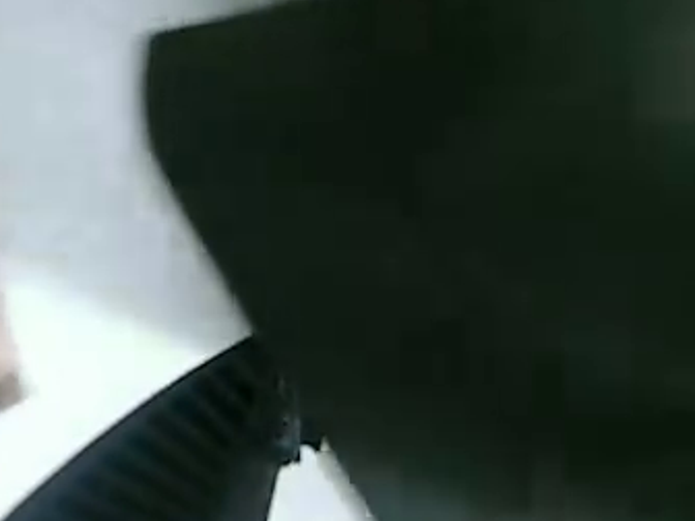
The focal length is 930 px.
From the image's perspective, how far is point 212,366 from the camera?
0.12 m

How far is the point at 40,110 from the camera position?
3.81 inches

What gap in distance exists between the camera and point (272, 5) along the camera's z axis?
87mm

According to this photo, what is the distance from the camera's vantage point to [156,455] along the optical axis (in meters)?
0.10

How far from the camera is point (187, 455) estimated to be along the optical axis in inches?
4.06

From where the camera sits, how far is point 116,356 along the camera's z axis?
11.8 centimetres

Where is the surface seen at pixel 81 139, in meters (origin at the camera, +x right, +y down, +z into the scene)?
(-0.028, -0.013, 0.098)

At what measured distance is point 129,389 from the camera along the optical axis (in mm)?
121

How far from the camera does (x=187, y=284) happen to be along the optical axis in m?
0.11

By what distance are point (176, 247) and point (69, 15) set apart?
28 mm

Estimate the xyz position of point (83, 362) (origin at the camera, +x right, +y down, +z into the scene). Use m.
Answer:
(-0.033, 0.013, 0.119)

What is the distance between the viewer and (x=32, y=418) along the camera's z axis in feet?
0.42

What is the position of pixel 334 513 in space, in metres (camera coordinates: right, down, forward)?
(-0.002, 0.036, 0.134)
